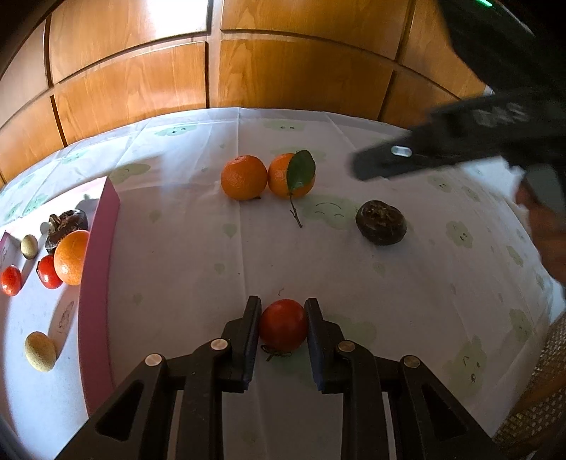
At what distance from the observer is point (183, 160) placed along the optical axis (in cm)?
21.2

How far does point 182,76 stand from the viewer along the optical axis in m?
0.276

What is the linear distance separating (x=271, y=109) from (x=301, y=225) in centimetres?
30.5

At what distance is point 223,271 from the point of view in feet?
0.446

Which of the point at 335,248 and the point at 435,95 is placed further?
the point at 435,95

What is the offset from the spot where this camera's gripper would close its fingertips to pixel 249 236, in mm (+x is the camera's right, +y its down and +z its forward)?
(-23, -42, 27)

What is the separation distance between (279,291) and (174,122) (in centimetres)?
32.6

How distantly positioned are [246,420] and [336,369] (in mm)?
58

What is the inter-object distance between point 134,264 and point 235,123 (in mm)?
259

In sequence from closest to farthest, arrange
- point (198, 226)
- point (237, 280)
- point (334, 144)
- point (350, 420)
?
point (350, 420) → point (237, 280) → point (198, 226) → point (334, 144)

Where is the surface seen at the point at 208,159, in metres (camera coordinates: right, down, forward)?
(-0.080, -0.095, 0.216)

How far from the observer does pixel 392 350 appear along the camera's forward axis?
115 mm

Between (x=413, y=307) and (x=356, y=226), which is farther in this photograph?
(x=356, y=226)

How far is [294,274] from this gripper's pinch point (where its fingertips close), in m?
0.022

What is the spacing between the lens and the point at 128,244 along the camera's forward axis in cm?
13.6

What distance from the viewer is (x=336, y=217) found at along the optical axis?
0.185 metres

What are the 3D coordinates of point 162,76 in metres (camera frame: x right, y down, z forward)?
(-0.220, -0.313, 0.263)

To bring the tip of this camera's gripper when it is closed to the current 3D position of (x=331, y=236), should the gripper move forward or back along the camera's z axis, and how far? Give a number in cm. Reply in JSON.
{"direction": "forward", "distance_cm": 3.9}

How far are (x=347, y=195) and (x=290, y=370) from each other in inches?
6.69

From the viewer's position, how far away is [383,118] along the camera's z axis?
1.359 ft

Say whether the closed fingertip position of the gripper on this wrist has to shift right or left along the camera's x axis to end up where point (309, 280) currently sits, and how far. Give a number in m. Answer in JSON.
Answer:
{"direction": "right", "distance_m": 0.019}

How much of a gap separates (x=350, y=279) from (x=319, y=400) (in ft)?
0.275

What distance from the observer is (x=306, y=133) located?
0.954 feet

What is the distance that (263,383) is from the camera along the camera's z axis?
0.097 m

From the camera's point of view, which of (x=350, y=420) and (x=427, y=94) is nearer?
(x=350, y=420)

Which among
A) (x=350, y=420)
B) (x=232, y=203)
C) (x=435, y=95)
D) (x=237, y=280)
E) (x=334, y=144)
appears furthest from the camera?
(x=435, y=95)

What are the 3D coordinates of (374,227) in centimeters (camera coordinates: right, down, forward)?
(7.4, -1.5, 16.1)
